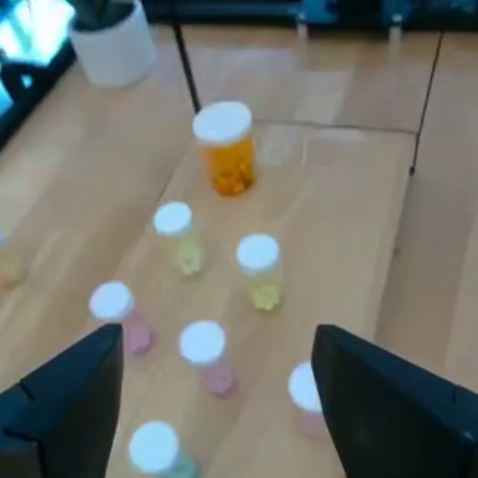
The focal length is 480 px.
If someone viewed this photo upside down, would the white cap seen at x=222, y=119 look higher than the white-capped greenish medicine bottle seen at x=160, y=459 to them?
no
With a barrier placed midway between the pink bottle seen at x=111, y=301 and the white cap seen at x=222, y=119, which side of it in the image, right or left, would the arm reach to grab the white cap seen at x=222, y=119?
right
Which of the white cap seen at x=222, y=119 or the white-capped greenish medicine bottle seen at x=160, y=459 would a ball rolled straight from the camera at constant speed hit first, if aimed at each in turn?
the white-capped greenish medicine bottle
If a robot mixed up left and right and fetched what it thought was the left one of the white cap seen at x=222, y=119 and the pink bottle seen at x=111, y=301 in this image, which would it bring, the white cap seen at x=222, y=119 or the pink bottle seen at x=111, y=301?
the white cap
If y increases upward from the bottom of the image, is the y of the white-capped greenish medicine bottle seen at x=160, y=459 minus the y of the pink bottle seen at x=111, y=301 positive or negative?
negative
